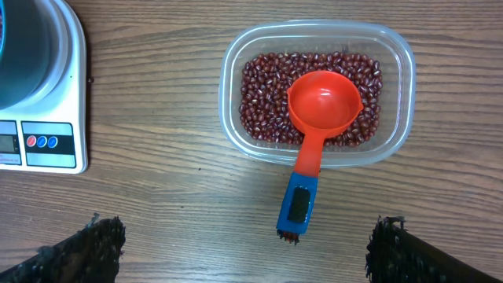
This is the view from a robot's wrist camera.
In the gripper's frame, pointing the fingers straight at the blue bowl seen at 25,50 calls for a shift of 20.6 centimeters to the left and 5.0 centimeters up.
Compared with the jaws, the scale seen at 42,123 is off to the left.
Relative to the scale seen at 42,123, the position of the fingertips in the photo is lower.
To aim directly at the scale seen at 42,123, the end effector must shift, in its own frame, down.
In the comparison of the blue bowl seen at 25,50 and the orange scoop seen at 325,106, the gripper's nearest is the orange scoop.
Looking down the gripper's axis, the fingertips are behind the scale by 20.7 centimeters.
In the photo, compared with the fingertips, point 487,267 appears lower.
